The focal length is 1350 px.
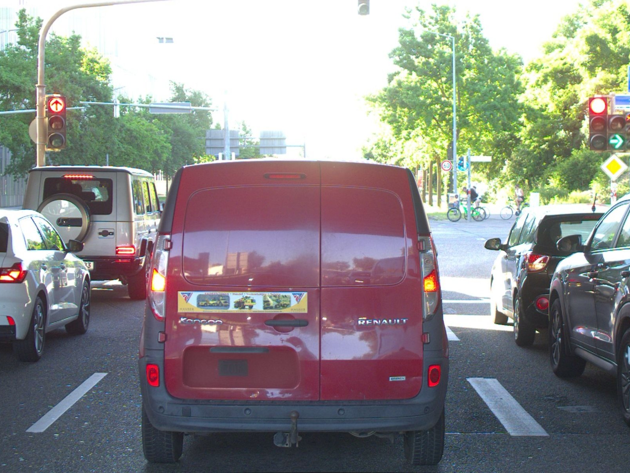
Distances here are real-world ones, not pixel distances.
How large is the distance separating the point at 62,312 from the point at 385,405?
6431 millimetres

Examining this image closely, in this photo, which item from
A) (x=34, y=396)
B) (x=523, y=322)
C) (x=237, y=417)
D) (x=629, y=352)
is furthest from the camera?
(x=523, y=322)

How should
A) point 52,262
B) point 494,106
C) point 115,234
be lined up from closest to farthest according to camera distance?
point 52,262
point 115,234
point 494,106

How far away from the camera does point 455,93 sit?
77.4 metres

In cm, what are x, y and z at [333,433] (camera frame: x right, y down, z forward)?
(10, 104, 722)

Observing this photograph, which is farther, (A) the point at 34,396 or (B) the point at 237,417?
(A) the point at 34,396

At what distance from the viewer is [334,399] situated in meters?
7.25

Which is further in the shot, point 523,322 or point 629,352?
point 523,322

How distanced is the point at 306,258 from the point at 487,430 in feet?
8.73

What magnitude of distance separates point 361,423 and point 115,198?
12.6m

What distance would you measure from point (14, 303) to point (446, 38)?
66.1 meters

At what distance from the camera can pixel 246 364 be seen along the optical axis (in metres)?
7.31

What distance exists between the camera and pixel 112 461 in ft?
26.3

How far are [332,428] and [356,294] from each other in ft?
2.37

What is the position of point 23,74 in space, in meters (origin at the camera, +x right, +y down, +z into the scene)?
(-16.65, -9.19, 77.15)

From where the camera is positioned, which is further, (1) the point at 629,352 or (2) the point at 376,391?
(1) the point at 629,352

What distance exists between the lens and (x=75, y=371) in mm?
12104

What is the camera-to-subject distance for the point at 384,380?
7283mm

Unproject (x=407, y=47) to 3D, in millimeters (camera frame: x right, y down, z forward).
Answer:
(5386, -10889, 78155)

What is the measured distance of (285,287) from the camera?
7288 millimetres

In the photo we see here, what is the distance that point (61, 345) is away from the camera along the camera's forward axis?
1408 centimetres

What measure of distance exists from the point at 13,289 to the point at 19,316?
25 cm

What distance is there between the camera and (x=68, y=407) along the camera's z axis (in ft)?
33.1
